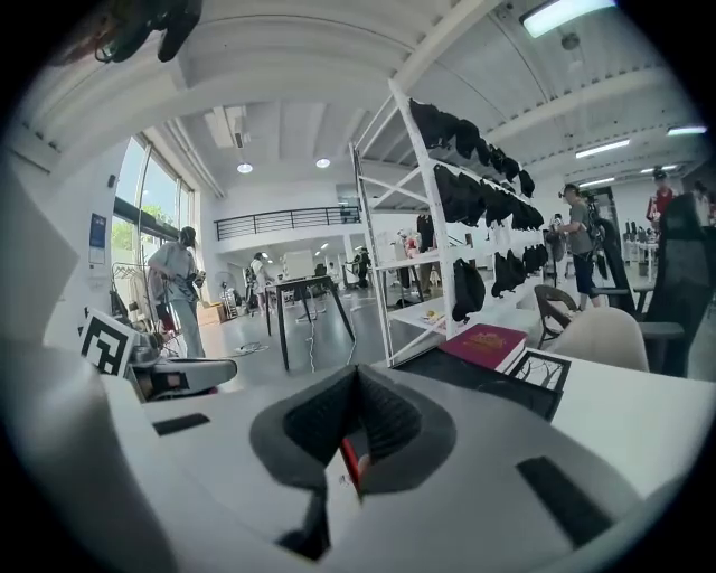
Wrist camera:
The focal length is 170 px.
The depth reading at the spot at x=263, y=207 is 536cm.
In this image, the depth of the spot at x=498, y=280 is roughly 75cm.
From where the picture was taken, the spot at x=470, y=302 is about 58cm away.
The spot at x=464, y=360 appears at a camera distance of 25cm.
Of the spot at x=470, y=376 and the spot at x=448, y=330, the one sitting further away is the spot at x=448, y=330.
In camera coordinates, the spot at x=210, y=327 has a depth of 323cm.
